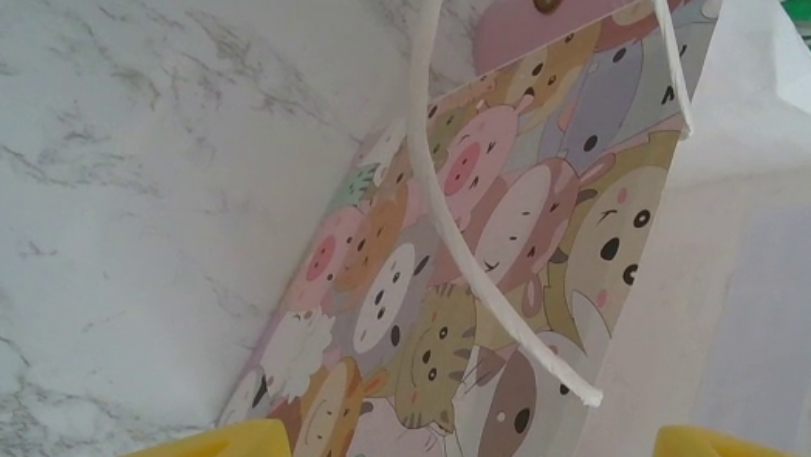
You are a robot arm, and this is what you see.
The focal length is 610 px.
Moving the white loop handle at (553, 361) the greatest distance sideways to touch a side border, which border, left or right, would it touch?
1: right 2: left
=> 2: left
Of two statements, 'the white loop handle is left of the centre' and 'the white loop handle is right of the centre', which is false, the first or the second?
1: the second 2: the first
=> 2: the first
